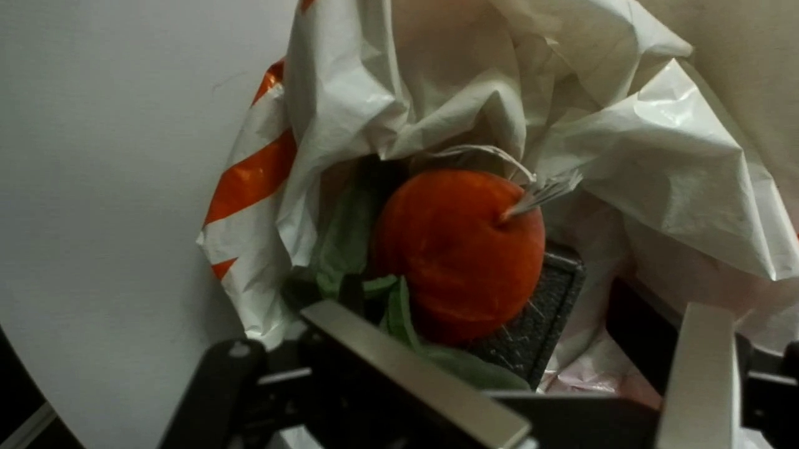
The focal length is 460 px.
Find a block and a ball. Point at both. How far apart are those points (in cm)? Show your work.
Block: pixel (554, 307), depth ≈ 24.3 cm
Ball: pixel (458, 255), depth ≈ 18.3 cm
Gap in the image plane ≈ 6.6 cm
Depth gap = 24.3 - 18.3 = 6.0 cm
Straight-line distance = √(gap in the image plane² + depth gap²) = √(6.6² + 6.0²) = 8.9 cm
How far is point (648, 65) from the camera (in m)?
0.172
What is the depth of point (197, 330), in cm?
32.6
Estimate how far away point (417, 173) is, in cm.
20.5
